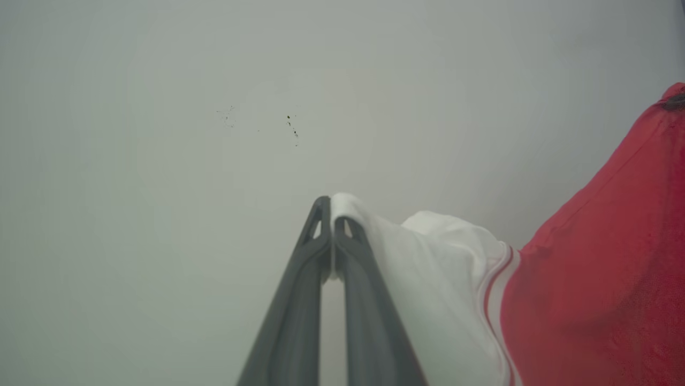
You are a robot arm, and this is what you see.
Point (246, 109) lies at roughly 43.4 cm from the camera.
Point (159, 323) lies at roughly 41.6 cm from the camera.
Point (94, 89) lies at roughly 39.9 cm from the camera.
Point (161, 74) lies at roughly 41.2 cm from the camera.
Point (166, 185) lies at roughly 41.4 cm from the camera.
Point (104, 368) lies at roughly 39.2 cm from the camera.
